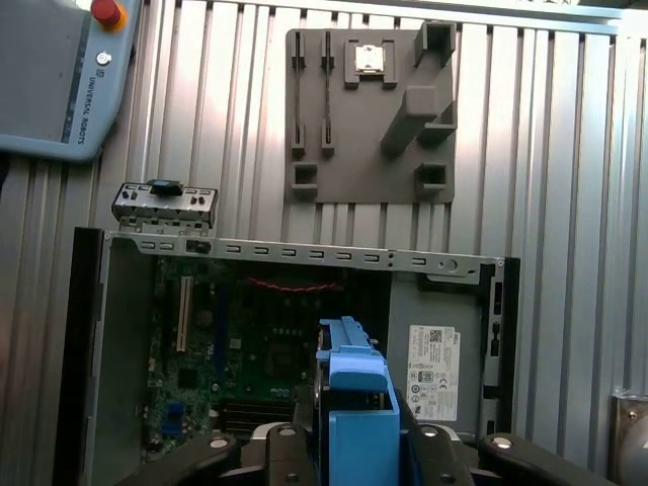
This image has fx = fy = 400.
**How far does the point at 287,362 lie from the point of view of this shot?**
Estimated at 46.6 centimeters.

**Find the distance between the point at 416,48 and the camera.**
48.7 centimeters from the camera.

**Give the depth of the point at 277,427 relative to the camera.**
Looks like 11.1 centimeters.

**Could you estimate how far the point at 252,457 is from the camera?**
Looks like 10.5 centimeters.

